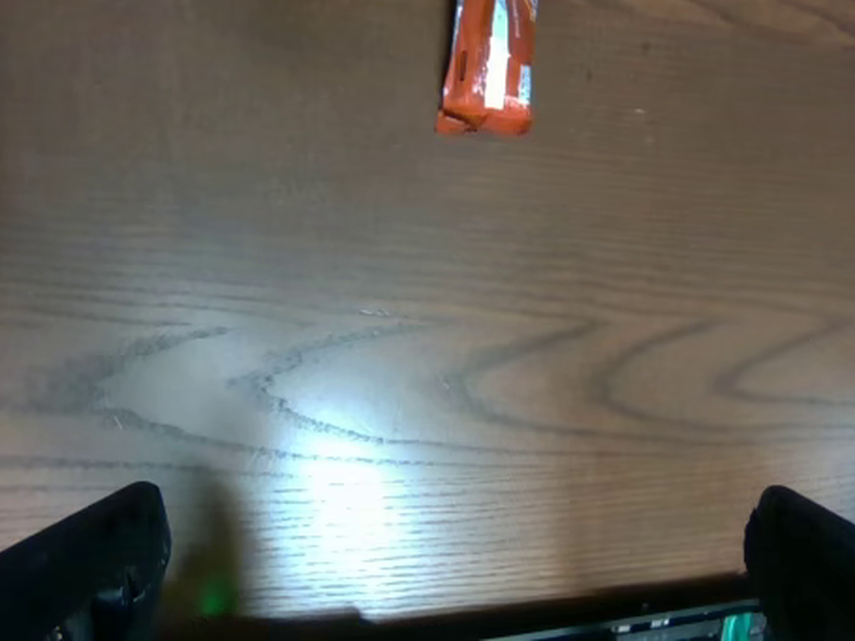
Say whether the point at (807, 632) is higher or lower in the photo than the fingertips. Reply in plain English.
In the photo, the point at (807, 632) appears lower than the fingertips.
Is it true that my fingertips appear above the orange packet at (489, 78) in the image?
No.
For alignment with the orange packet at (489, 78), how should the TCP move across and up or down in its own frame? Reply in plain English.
To center the orange packet at (489, 78) on the tool axis, the gripper moves 1.8 centimeters right and 3.9 centimeters up.
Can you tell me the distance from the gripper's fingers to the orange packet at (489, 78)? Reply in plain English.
From the end effector fingertips to the orange packet at (489, 78) it is 25.9 centimeters.
